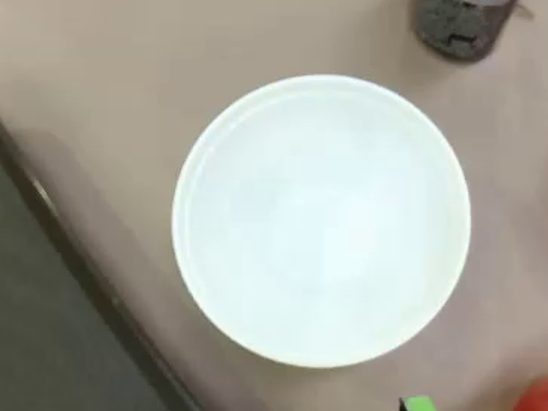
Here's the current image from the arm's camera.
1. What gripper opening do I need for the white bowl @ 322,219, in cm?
around 11.0 cm
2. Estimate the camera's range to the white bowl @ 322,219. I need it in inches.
around 9.4 in
